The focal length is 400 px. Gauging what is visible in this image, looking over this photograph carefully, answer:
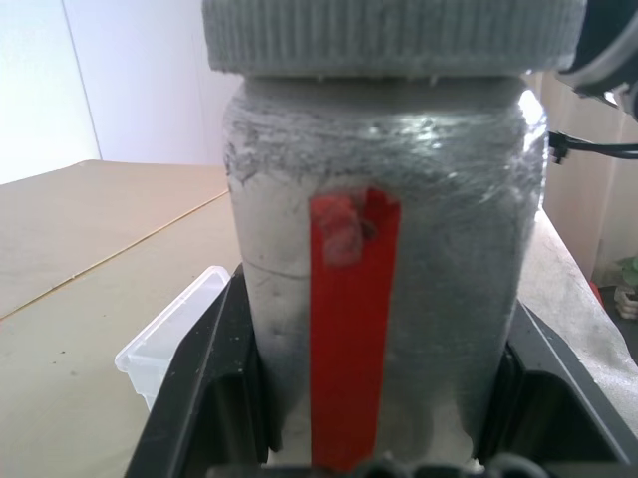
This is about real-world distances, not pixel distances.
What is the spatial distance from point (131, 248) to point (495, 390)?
40.1cm

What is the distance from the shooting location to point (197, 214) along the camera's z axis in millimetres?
489

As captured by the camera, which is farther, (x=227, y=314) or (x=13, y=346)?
(x=13, y=346)

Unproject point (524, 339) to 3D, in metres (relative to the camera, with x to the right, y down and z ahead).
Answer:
(0.034, 0.016, 0.064)

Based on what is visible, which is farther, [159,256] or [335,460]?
[159,256]

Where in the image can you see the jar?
(373,299)

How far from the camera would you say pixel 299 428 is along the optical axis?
0.209 feet

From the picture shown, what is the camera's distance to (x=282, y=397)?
0.063m

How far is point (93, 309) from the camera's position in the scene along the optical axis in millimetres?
292

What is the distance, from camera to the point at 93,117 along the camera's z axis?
2.713ft

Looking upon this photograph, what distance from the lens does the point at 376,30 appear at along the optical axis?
0.051 m

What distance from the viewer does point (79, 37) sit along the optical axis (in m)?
0.781

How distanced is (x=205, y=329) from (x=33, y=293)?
334 millimetres

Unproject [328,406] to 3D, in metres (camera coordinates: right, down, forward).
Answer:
(0.001, 0.025, 0.059)

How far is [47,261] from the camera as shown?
375 millimetres

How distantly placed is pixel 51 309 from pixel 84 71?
27.81 inches

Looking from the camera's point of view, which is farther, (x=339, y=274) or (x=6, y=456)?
(x=6, y=456)

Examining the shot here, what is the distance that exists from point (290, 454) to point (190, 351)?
0.025 m
